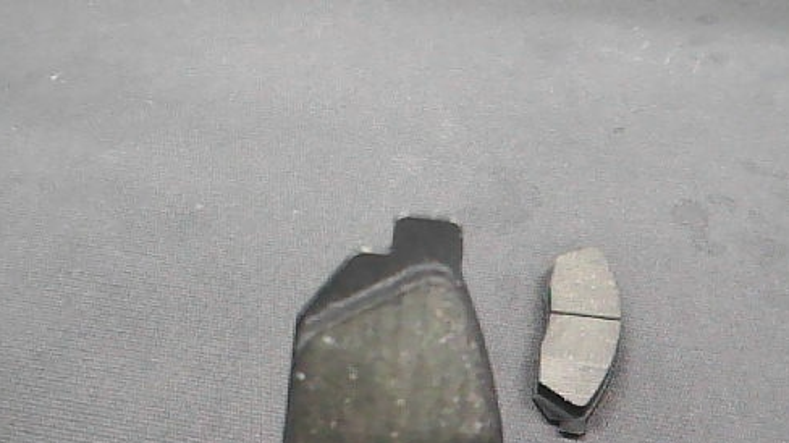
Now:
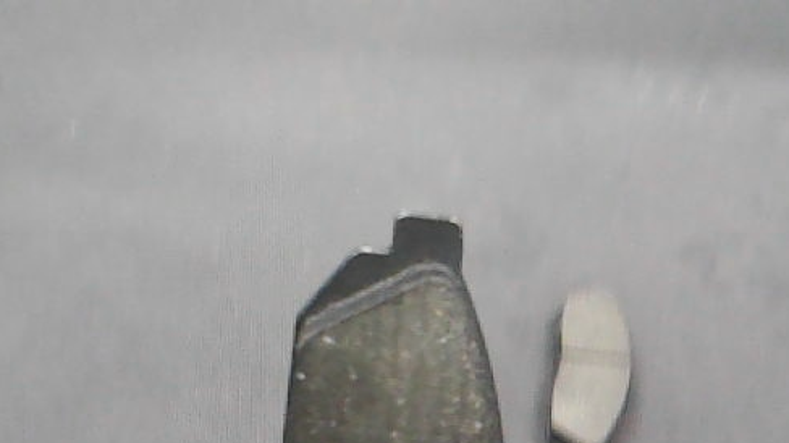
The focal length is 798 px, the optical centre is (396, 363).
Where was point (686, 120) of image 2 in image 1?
[681, 81]
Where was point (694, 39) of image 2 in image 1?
[691, 1]
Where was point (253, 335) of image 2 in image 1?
[238, 287]
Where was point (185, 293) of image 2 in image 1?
[169, 244]
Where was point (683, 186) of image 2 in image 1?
[676, 147]
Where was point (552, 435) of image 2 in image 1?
[539, 389]
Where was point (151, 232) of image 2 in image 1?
[134, 181]
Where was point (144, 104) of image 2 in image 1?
[129, 53]
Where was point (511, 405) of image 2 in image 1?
[499, 360]
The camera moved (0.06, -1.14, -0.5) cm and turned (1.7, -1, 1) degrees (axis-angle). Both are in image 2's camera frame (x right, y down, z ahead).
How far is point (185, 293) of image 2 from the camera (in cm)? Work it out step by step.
Match in image 1: (169, 244)
Lens distortion: small
Corrected for the turn = (169, 244) rotated by (-1.7, 1, -1) degrees = (183, 272)
Disparity in y = 272 - 293 = -21 px
Pixels from centre = 272 - 363 = -91 px
Depth = (focal length × move down - pixels from centre × move ahead) / disparity = (798 × (-1.14) - (-91) × (-0.5)) / (-21) = (-909.72 - 45.5) / (-21) = -955.22 / (-21) = 45.5 cm
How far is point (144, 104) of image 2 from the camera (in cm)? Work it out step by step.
Match in image 1: (129, 53)
Lens distortion: small
Corrected for the turn = (129, 53) rotated by (-1.7, 1, -1) degrees = (142, 86)
Disparity in y = 86 - 104 = -18 px
Pixels from centre = 86 - 363 = -277 px
Depth = (focal length × move down - pixels from centre × move ahead) / disparity = (798 × (-1.14) - (-277) × (-0.5)) / (-18) = (-909.72 - 138.5) / (-18) = -1048.22 / (-18) = 58.2 cm
